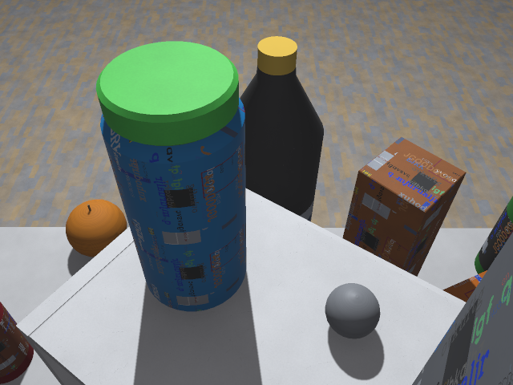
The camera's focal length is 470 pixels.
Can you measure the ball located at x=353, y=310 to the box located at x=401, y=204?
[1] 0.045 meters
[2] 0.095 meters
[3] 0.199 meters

[3]

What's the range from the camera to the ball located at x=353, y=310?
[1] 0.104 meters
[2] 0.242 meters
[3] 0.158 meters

[2]

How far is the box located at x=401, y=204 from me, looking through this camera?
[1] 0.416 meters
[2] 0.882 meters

[1]

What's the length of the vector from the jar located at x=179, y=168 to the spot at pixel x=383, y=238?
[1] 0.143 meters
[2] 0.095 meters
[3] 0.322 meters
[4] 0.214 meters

[3]

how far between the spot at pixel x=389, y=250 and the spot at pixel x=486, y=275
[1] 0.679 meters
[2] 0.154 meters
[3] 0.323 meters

[3]

